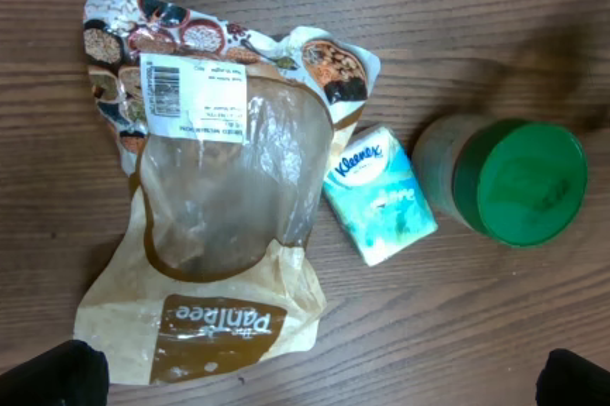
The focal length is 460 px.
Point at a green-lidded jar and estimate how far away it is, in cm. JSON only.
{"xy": [503, 172], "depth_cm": 23.0}
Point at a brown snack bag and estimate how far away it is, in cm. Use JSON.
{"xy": [230, 105], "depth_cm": 22.1}
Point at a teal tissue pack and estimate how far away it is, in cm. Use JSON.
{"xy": [371, 186], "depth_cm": 27.5}
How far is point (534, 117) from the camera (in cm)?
32.0
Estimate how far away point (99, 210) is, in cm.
27.0
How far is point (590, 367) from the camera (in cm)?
8.2
